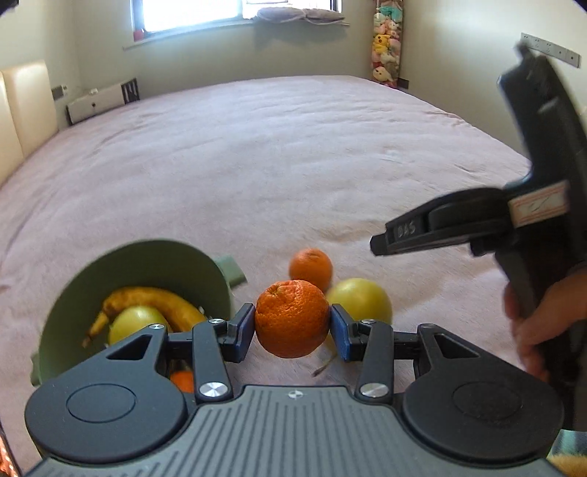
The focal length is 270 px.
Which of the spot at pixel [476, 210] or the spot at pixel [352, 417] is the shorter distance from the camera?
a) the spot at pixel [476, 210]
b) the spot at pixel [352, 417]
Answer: b)
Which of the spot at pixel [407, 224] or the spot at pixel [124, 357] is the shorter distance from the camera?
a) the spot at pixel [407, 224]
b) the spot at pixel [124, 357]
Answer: b)
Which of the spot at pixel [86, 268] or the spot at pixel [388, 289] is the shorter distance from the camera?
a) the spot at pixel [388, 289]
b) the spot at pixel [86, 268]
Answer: b)
